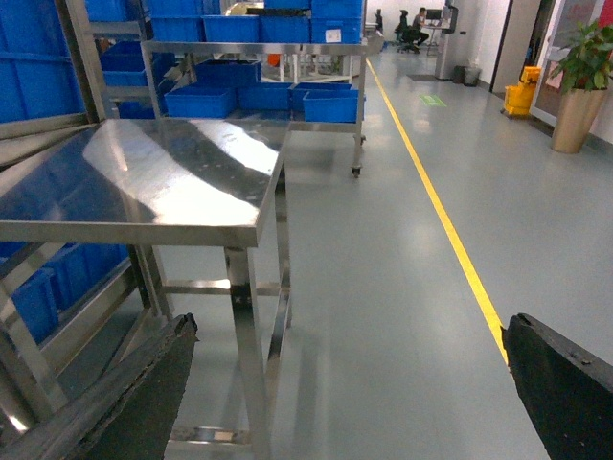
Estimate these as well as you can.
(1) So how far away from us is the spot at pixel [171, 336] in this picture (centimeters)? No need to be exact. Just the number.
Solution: 9
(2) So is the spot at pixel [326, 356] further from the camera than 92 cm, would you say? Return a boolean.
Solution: True
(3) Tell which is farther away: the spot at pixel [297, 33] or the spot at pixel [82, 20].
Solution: spot at pixel [297, 33]
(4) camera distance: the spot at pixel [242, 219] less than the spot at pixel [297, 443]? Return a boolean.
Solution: True
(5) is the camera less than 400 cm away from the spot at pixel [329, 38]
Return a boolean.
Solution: True
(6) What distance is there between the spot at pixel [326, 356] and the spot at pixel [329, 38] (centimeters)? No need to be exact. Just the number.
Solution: 205
